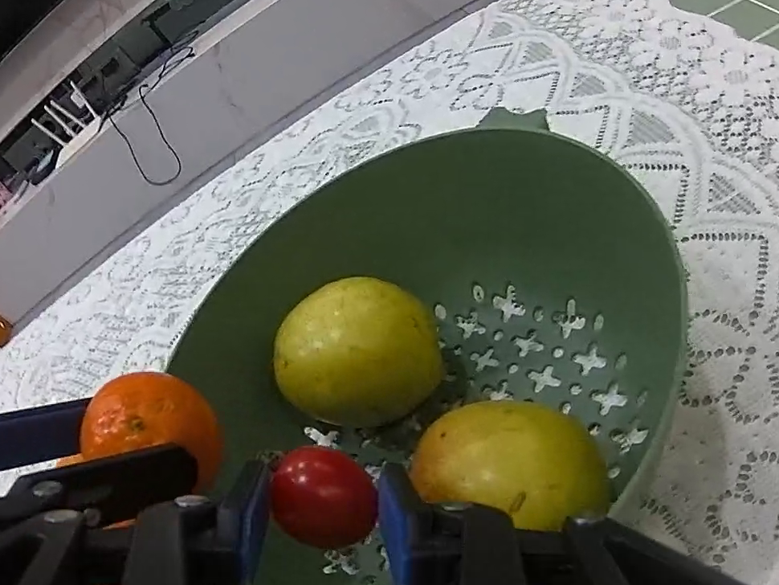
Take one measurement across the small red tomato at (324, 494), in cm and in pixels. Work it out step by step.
Real span ~ 2.5 cm
Edges: (324, 446), (324, 550)
Apparent span = 550 - 446 = 104 px
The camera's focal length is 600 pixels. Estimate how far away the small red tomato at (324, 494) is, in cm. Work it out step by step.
Distance from the camera = focal length * real span / apparent span = 600 * 2.5 / 104 = 14.4 cm
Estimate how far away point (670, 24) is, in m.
0.325
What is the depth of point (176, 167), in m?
1.755
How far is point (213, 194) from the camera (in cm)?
55.6
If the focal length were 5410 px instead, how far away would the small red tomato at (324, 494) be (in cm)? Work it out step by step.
Distance from the camera = focal length * real span / apparent span = 5410 * 2.5 / 104 = 130.0 cm
